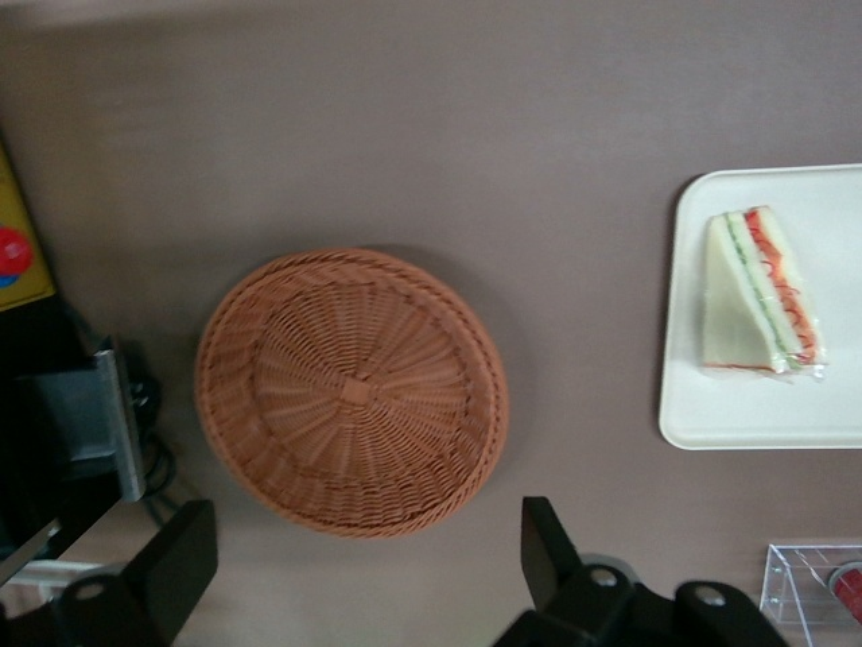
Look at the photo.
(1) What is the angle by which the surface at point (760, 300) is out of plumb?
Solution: about 43°
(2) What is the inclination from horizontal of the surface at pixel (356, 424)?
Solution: about 3°
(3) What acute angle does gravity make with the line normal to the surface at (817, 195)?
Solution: about 0°
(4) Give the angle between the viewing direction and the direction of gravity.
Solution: about 18°
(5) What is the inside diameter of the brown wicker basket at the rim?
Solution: about 0.274 meters
